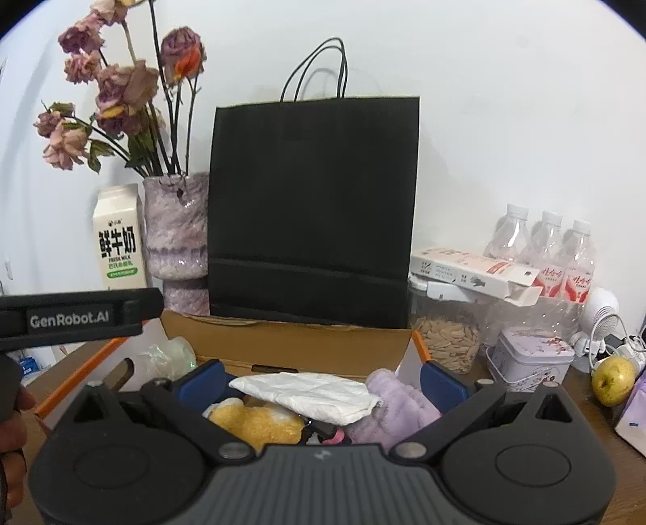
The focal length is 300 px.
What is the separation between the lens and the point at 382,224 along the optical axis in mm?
302

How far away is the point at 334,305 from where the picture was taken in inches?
13.75

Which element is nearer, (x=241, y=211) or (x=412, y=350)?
(x=412, y=350)

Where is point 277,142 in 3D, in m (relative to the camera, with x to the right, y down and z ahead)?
(-0.053, -0.168, 0.307)

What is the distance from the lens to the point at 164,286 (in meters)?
0.410

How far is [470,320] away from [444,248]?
0.355ft

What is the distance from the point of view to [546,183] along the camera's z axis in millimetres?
332

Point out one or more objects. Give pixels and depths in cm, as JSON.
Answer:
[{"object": "matt black paper bag", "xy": [315, 206], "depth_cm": 32.0}, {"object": "fuzzy yellow plush", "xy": [258, 422], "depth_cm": 20.6}, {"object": "crinkled white paper packet", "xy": [310, 393], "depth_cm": 18.2}, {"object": "cardboard box", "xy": [290, 343], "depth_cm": 34.1}]

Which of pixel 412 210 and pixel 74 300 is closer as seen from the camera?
pixel 74 300

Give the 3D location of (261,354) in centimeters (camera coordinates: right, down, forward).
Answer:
(-7.5, 7.6, 35.2)

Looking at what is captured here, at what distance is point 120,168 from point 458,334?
0.682 m

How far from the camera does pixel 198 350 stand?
36.1 cm

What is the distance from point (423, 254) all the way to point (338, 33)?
35.6 cm

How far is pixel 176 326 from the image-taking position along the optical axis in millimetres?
350

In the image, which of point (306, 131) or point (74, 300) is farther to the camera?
point (306, 131)

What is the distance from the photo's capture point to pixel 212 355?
0.362 metres

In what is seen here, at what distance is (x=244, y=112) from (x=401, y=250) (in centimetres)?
24.4

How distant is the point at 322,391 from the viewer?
0.604 feet
